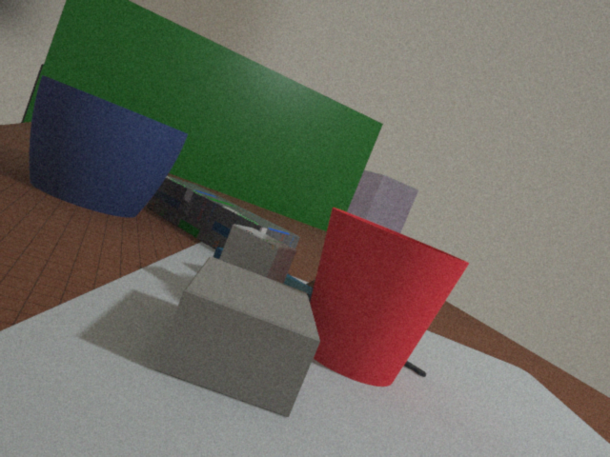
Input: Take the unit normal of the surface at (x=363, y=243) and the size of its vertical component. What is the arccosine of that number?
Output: 81 deg
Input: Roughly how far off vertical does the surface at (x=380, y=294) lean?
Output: 9 deg
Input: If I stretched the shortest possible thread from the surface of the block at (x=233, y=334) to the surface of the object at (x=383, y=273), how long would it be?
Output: 1.2 centimetres
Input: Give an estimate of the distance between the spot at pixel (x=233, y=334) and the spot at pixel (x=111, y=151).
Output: 29.2 centimetres
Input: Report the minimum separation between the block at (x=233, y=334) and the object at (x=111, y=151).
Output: 20.9 centimetres
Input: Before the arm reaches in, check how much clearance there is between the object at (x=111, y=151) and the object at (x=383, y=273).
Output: 20.9 centimetres
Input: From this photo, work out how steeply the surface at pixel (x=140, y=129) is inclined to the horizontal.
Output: 87 deg
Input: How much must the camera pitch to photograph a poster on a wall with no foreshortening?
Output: 5 deg
